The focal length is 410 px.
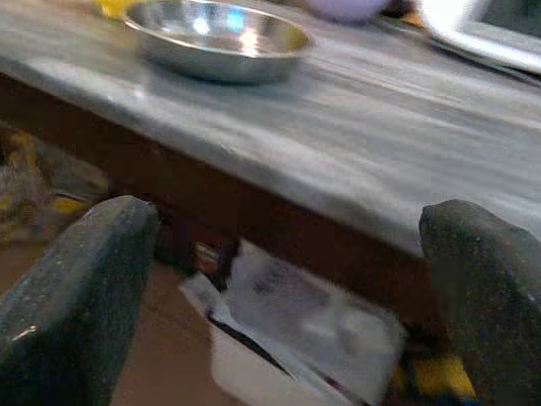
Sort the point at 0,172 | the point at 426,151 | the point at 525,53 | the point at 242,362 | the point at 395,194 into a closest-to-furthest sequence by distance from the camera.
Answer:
1. the point at 395,194
2. the point at 426,151
3. the point at 525,53
4. the point at 242,362
5. the point at 0,172

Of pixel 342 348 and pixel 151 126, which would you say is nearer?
pixel 151 126

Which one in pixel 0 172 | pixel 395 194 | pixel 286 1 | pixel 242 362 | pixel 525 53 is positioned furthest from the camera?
pixel 0 172

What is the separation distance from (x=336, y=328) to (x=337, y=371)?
7.6 cm

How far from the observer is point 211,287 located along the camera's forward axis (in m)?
1.054

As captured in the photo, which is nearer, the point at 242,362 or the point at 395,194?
the point at 395,194

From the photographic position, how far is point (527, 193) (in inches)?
9.33

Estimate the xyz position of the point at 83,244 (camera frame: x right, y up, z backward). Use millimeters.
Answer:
(-33, -7, -71)

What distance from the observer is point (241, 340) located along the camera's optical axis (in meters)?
0.694

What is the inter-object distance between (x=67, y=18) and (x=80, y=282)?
389 millimetres

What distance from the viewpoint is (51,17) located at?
367 millimetres

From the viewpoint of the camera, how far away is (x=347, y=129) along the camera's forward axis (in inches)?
10.66

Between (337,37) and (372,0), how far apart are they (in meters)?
0.117

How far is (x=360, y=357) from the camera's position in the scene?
2.172 feet

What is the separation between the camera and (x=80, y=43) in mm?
325

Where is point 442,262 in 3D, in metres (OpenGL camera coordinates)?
(0.039, -0.013, -0.093)

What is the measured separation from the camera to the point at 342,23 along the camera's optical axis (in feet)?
1.826

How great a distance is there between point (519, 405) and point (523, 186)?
0.213 metres

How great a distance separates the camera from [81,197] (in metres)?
0.979

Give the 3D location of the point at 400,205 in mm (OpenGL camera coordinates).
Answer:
(66, -1, -207)

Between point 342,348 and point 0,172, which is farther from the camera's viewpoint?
point 0,172

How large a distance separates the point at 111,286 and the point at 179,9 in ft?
1.135

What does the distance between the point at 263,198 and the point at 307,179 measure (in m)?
0.032
